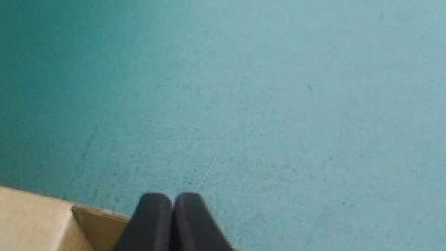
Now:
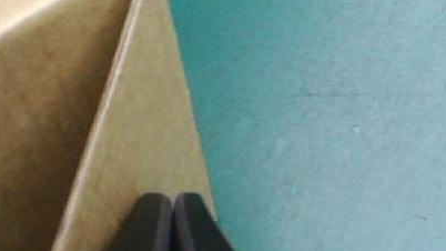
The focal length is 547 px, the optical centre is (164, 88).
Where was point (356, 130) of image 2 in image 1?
out of view
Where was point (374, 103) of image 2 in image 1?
out of view
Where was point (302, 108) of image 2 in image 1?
out of view
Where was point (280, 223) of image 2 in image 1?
out of view
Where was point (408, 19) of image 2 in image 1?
hidden
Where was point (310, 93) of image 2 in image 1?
out of view
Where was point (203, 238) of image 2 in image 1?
on the gripper
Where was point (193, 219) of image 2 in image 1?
on the gripper
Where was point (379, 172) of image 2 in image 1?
out of view
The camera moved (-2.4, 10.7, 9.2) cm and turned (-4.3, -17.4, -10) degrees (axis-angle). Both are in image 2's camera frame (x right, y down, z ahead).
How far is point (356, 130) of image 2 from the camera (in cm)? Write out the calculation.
Same point in image 1: out of view, so can't triangulate
Depth by eye ≈ 26.8 cm
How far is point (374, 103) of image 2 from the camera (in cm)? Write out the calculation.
Same point in image 1: out of view, so can't triangulate
Depth by eye ≈ 27.1 cm
